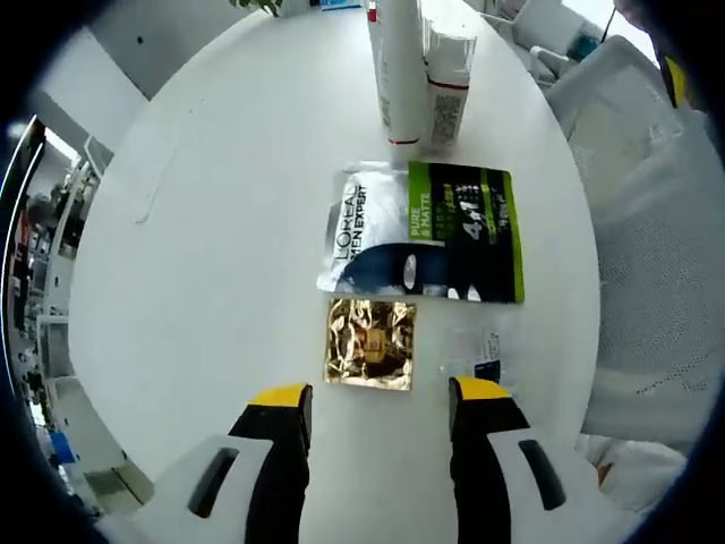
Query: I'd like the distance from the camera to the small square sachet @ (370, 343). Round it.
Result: about 16 cm
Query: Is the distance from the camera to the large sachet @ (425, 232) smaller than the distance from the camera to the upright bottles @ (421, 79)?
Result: no
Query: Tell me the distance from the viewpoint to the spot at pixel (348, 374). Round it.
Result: about 16 cm
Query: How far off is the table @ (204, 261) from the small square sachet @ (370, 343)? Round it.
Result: about 18 cm
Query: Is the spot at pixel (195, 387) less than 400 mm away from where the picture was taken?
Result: yes
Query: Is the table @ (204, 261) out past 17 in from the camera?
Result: no
